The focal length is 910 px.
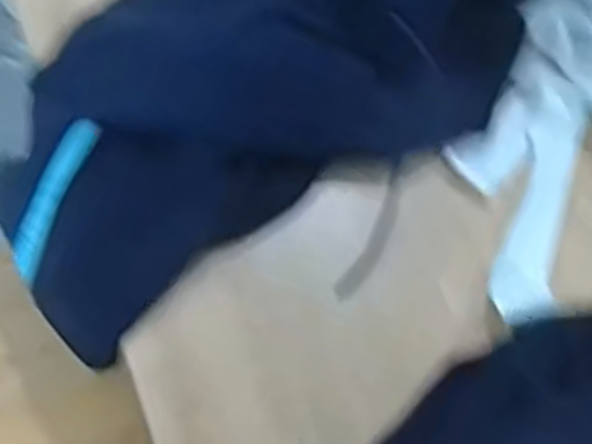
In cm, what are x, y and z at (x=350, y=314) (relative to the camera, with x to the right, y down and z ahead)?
(3.7, 6.3, 63.4)

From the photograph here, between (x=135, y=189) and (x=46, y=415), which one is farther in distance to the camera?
(x=46, y=415)

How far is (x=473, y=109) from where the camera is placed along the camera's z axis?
2.193 feet

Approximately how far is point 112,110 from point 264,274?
0.548ft

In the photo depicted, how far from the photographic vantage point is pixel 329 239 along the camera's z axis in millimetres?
648

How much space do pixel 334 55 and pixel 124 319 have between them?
0.781ft

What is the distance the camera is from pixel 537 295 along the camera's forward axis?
630 mm

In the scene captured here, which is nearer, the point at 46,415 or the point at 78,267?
the point at 78,267

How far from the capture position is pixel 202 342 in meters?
0.62

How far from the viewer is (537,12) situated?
26.51 inches

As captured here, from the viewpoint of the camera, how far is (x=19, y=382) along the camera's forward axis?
0.73 meters

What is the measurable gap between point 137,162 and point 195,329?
121 mm

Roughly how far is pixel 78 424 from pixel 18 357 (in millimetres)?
73

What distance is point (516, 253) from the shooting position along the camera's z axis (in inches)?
25.48

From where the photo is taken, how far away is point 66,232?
2.107ft

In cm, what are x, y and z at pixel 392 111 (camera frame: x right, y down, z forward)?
(6.8, -7.9, 64.6)

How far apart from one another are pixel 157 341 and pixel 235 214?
0.10 m

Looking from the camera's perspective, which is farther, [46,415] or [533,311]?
[46,415]

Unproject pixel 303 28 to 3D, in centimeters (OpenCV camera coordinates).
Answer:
(0.5, -14.1, 65.3)

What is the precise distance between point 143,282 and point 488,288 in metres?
0.24

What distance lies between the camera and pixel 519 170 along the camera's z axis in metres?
0.67
